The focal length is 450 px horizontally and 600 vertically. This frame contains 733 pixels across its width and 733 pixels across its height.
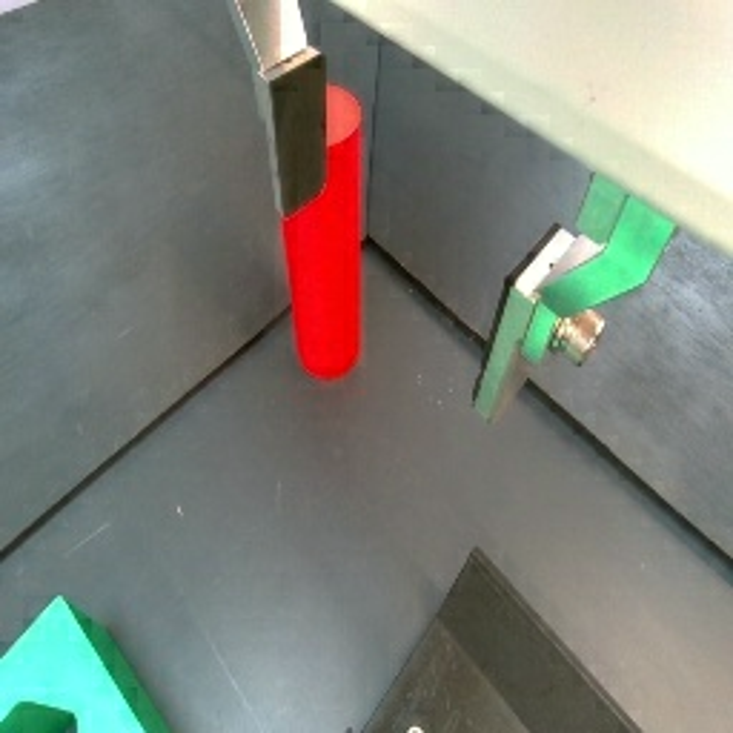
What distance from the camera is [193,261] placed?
329mm

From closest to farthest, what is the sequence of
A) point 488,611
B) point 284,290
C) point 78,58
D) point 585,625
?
point 488,611 < point 585,625 < point 78,58 < point 284,290

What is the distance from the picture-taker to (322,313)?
0.996 feet

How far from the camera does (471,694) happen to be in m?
0.24

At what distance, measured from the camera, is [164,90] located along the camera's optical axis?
1.033 ft

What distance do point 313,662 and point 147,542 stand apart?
122mm

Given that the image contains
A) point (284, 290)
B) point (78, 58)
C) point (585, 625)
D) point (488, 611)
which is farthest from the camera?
point (284, 290)

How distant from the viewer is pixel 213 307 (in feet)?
1.11

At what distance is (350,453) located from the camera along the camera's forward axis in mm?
317

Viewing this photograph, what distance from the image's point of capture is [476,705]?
0.24m

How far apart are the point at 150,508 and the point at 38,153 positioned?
0.18 m

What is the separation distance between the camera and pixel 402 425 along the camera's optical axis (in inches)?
12.93

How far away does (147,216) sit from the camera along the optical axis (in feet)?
1.02

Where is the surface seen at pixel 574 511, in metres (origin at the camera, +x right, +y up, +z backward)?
(0.145, -0.071, -0.298)

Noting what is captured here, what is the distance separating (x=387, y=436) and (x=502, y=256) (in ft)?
0.45

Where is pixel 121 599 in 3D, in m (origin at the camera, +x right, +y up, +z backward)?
(-0.144, -0.105, -0.270)

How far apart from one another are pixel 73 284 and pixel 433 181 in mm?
275

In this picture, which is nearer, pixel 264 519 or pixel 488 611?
pixel 488 611

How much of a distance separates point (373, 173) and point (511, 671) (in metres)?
0.31

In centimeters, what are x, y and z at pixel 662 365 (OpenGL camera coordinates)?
(20.1, 0.2, -29.3)

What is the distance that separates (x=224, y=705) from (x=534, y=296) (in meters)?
0.24

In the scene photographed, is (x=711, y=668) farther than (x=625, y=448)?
No

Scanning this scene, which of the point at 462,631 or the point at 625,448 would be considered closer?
the point at 462,631
